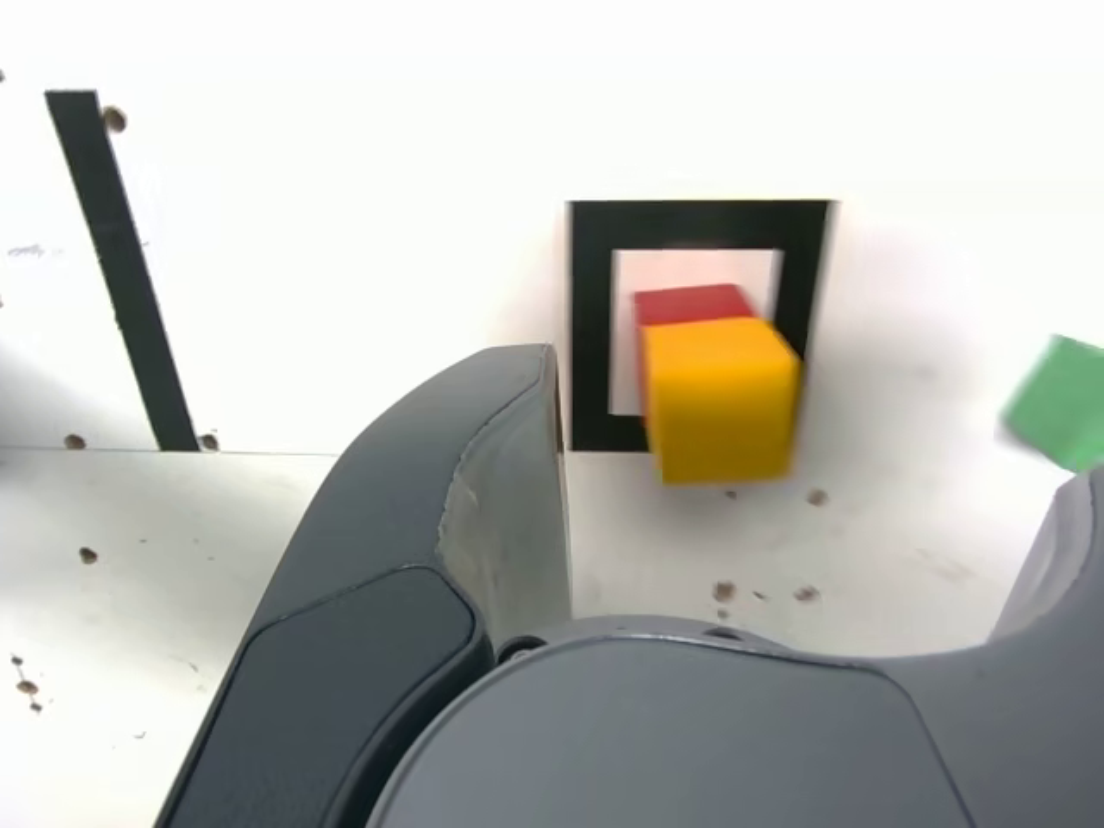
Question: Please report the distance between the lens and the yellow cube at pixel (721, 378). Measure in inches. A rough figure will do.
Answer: Close to 8 inches.

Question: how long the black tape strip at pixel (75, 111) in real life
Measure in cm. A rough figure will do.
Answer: It measures roughly 15 centimeters.

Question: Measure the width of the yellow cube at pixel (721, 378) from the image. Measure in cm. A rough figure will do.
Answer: I'd say 4 centimeters.

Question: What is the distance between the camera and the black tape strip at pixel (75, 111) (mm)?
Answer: About 245 millimeters.

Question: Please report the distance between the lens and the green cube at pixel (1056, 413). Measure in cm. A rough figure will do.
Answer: Approximately 25 centimeters.

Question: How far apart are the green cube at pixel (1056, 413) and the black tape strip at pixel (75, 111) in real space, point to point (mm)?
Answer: 382 millimeters

